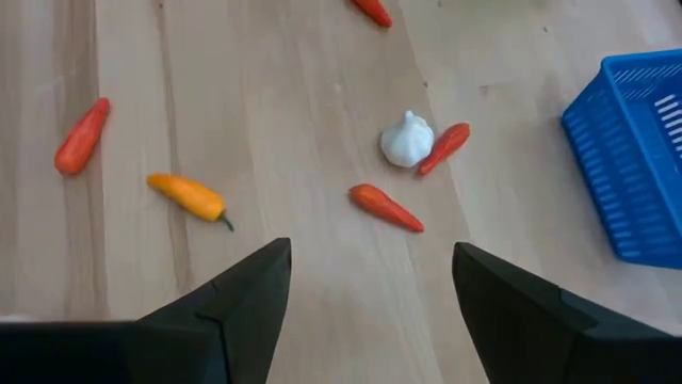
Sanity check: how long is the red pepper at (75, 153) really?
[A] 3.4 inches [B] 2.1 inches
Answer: B
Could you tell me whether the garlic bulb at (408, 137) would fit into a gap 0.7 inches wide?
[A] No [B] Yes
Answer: A
